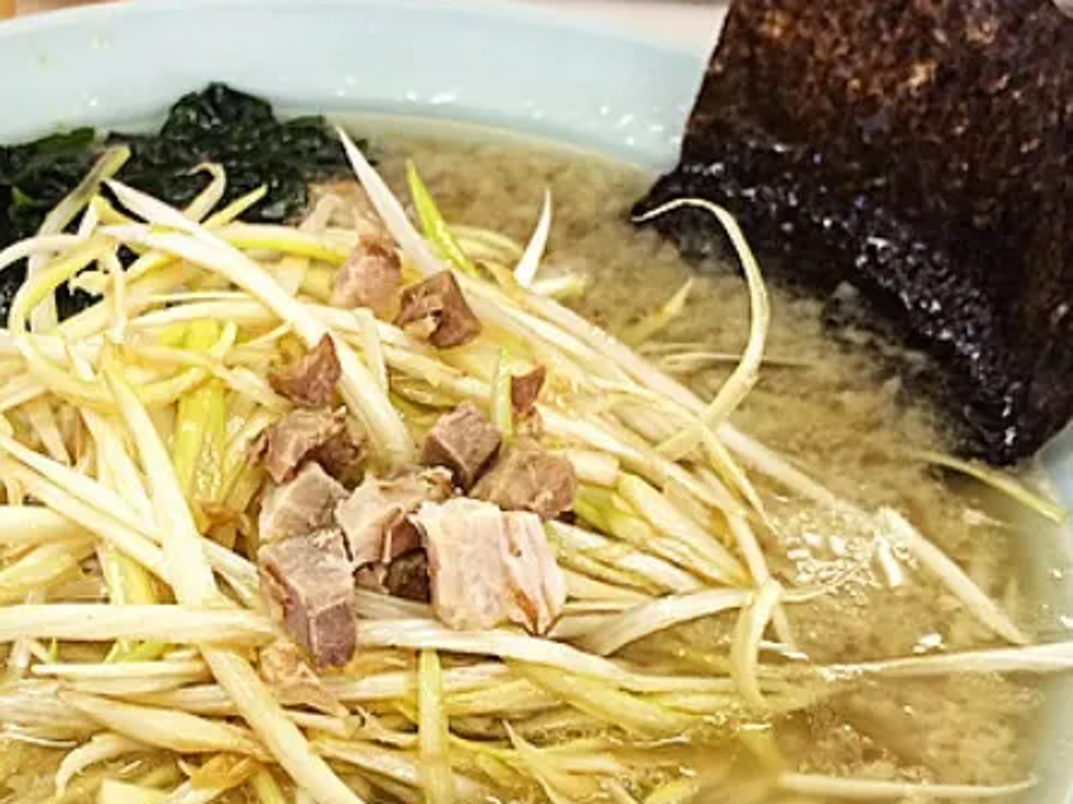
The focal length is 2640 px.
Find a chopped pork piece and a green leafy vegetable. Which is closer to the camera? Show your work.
Chopped pork piece: at (490, 565), depth ≈ 33.3 cm
Green leafy vegetable: at (32, 186), depth ≈ 40.6 cm
Compare the depths: 33.3 < 40.6
Closer: chopped pork piece
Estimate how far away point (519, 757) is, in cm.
32.9
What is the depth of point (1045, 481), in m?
0.361
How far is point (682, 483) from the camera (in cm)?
35.9
